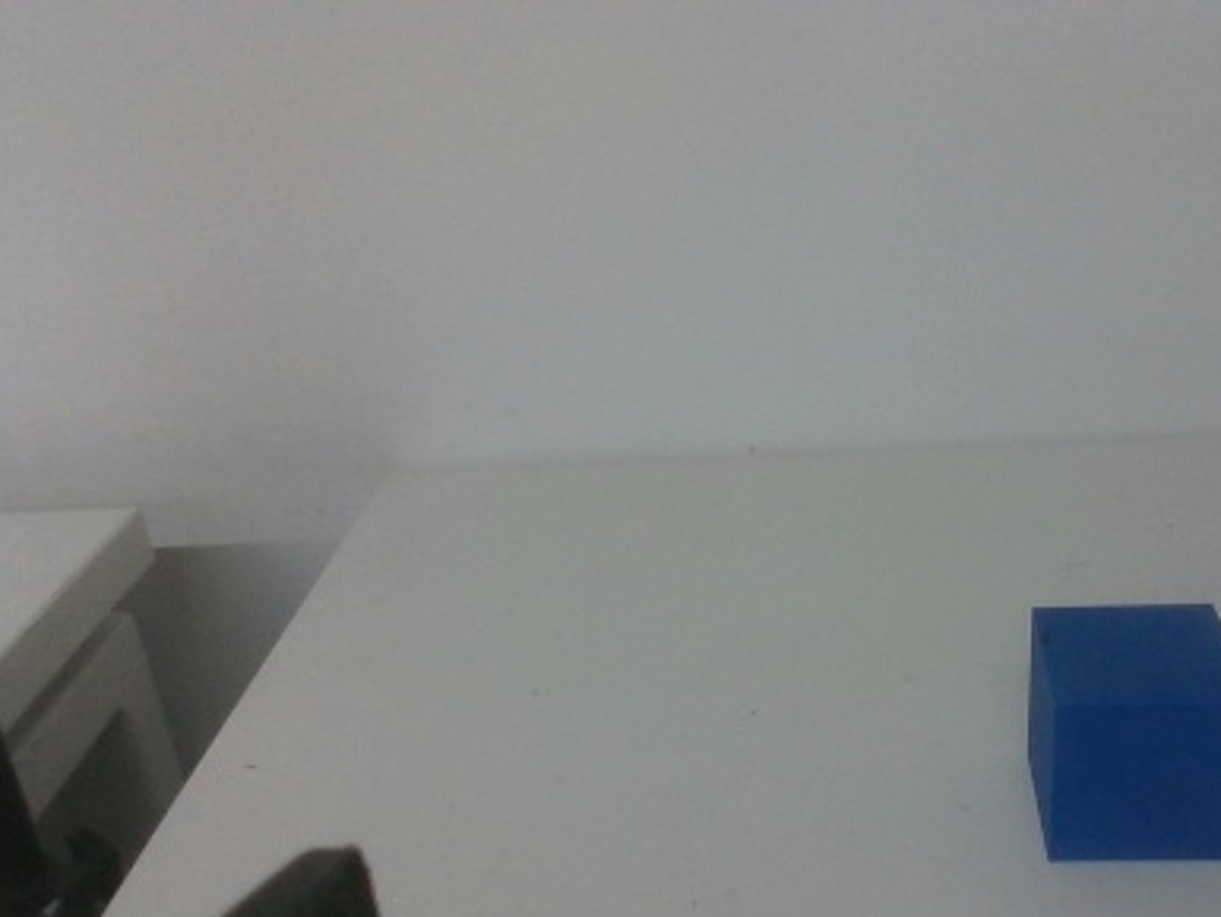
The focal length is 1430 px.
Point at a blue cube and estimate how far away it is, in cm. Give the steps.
Pixel: (1140, 735)
Opposite edges: (1143, 605), (1143, 858)
Apparent size = 858 − 605 = 253 px
True size ≈ 7.0 cm
Depth = focal length × true size / apparent size = 1430 × 7.0 / 253 = 39.6 cm
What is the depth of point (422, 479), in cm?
66.5
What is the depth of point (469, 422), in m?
0.65
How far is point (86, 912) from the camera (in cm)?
45.8
